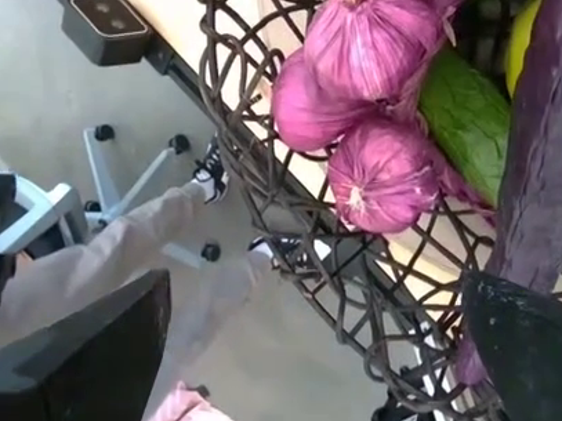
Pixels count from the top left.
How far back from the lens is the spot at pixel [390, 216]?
About 7.3 inches
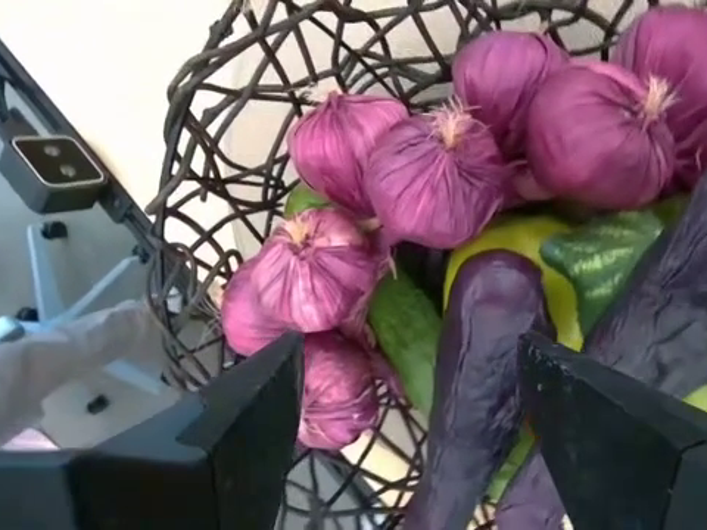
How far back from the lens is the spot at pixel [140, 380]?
About 58.1 inches
